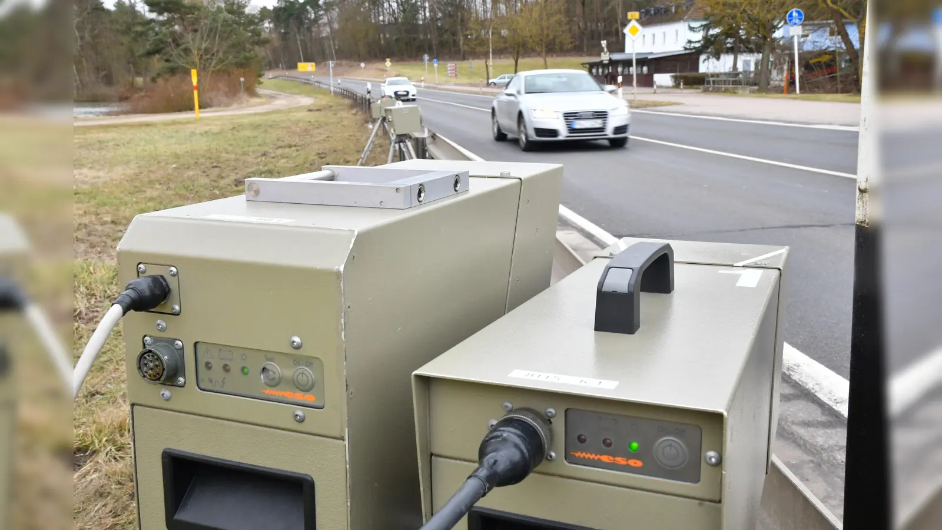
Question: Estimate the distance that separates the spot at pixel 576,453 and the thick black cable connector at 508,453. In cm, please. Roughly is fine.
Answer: 6 centimeters

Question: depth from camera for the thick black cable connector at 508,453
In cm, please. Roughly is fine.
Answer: 97 centimeters

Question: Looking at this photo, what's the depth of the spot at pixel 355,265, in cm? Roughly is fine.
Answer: 100 centimeters

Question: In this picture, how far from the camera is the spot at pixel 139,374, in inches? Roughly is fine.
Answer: 41 inches

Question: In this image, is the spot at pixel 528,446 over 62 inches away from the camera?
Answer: no

